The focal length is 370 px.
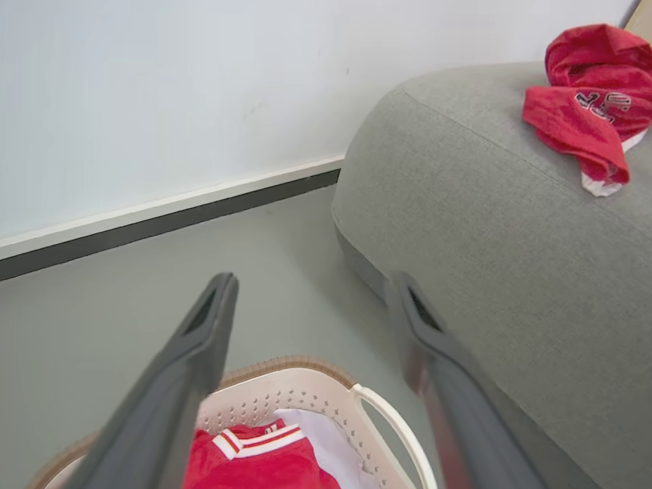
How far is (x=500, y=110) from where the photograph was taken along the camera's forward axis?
0.419m

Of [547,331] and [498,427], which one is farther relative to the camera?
[547,331]

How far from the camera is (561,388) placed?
0.379 m

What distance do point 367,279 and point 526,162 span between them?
289mm

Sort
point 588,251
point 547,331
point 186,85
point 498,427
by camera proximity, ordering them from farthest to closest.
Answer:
point 186,85 > point 547,331 > point 588,251 > point 498,427

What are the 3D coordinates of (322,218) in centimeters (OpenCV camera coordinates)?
(-0.8, -5.4, 78.2)

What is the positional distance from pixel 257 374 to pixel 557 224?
0.314 meters

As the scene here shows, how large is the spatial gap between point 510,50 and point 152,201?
96.7cm

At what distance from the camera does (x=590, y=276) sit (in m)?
0.337

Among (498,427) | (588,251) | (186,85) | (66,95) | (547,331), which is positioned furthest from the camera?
(186,85)

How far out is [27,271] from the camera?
53.0 centimetres

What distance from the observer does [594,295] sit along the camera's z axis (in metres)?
0.336

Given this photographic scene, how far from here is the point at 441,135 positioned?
1.400ft

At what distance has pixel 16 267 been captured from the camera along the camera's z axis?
1.692 ft

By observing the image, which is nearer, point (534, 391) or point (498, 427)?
point (498, 427)

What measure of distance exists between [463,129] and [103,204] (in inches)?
20.63

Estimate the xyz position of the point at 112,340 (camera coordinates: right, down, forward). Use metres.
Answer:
(-0.296, 0.133, 0.486)

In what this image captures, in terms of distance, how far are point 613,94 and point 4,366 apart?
74.8cm

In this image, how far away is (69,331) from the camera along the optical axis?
1.578ft

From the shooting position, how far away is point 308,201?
0.817 meters

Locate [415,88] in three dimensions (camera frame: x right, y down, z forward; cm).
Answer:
(11.3, -19.7, 47.4)

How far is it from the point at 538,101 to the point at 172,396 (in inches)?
17.20

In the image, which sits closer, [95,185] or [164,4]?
[164,4]
